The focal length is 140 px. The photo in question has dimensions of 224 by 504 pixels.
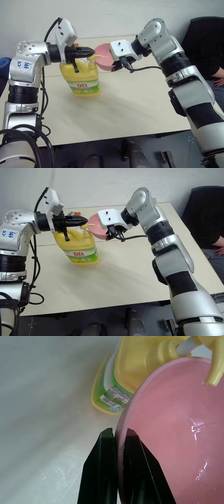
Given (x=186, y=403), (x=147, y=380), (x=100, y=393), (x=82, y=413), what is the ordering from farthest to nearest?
1. (x=82, y=413)
2. (x=100, y=393)
3. (x=186, y=403)
4. (x=147, y=380)

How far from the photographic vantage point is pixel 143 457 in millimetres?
64

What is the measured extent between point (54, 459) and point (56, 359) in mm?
168

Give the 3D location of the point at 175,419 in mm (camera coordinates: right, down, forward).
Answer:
(65, 0, 136)

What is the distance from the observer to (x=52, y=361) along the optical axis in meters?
0.233

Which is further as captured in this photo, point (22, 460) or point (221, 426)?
point (22, 460)

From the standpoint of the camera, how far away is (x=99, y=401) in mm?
209

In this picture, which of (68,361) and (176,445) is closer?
(176,445)

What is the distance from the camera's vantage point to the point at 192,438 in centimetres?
14.5

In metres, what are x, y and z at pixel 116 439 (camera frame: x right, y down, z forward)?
(0.003, 0.010, 0.073)

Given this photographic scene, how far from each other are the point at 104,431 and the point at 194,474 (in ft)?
0.416

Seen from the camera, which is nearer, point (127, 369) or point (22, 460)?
point (127, 369)

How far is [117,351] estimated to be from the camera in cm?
14.5

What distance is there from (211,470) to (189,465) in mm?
25

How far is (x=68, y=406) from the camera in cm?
23.2

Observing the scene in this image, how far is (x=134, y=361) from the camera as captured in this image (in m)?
0.129

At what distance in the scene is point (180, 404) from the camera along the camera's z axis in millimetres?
131

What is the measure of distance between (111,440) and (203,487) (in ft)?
0.447

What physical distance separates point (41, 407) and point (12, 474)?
0.344 ft

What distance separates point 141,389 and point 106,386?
10.3 cm

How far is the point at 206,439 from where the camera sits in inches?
5.75

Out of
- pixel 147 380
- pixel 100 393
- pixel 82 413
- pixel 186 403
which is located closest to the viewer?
pixel 147 380

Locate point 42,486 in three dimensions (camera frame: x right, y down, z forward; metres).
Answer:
(-0.102, 0.101, 0.207)
